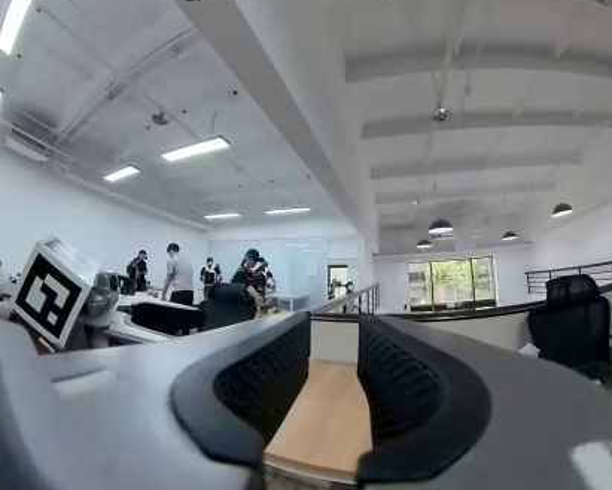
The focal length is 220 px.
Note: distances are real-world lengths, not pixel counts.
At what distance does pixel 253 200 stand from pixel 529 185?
822.2cm

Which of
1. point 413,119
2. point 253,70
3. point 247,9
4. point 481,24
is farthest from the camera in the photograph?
point 413,119

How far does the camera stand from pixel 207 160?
4.772m

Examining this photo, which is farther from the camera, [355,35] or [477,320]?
[355,35]

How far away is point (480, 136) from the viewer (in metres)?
3.308

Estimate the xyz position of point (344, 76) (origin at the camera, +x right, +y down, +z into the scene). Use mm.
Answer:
(440, -2048, 2250)

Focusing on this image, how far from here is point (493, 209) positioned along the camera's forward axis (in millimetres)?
5488

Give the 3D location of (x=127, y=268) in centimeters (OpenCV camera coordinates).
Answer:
(-435.7, 70.7, 487.4)

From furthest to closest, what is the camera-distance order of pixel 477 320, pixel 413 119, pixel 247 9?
1. pixel 413 119
2. pixel 477 320
3. pixel 247 9

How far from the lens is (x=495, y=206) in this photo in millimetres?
5439

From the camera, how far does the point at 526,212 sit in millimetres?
5102

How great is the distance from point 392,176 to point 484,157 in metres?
2.347

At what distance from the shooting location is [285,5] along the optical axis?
87.3 cm

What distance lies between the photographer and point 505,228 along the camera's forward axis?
5.357 meters

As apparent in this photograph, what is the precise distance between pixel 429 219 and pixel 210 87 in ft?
21.486

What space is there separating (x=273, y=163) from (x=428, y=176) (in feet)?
12.214

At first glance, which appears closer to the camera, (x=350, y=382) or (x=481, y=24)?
(x=350, y=382)

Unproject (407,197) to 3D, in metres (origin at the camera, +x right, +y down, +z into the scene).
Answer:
(2.911, -1.327, 5.944)

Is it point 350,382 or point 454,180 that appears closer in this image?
point 350,382

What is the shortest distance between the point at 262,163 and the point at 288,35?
409.2 cm

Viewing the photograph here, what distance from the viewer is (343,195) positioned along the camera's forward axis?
253.0cm

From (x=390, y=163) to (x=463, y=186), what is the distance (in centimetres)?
258.7

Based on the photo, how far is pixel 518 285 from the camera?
499.3cm
